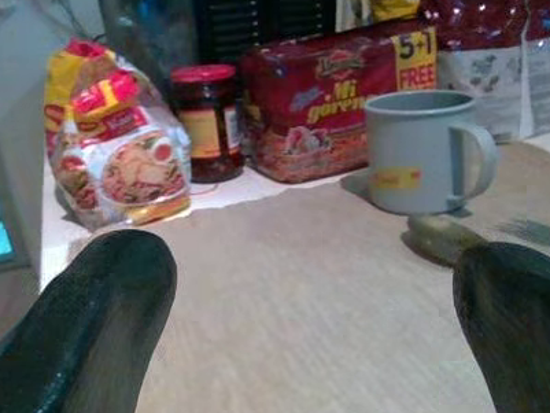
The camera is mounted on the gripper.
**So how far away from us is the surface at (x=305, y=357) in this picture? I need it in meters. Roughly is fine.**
0.27

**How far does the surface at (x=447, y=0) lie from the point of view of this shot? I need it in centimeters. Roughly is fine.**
53

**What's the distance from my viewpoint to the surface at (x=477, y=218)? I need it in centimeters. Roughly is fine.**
40

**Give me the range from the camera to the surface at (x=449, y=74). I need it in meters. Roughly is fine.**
0.54

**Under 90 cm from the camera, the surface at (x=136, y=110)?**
Yes.

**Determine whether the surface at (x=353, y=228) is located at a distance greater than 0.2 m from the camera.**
Yes.

